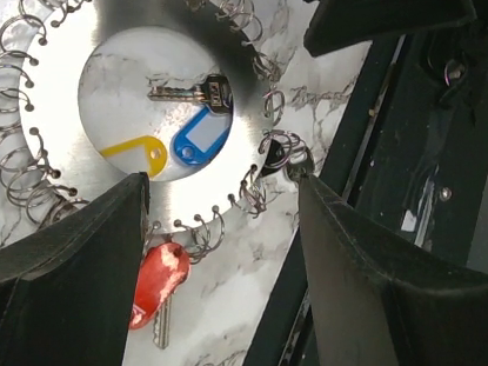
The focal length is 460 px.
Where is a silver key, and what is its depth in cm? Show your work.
Position in the image: (161, 326)
Edges: (160, 348), (162, 304)
Size in the image = √((162 - 160)² + (348 - 304)²) = 44 px
Physical size ≈ 2.3 cm
Depth = focal length · physical size / size in the image = 460 · 2.3 / 44 = 24.0 cm
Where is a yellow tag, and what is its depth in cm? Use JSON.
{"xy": [156, 151], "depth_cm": 25.2}
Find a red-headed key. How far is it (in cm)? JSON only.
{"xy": [164, 268], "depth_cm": 23.6}
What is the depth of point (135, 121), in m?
0.249
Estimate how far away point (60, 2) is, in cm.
23.7
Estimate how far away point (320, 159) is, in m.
0.309
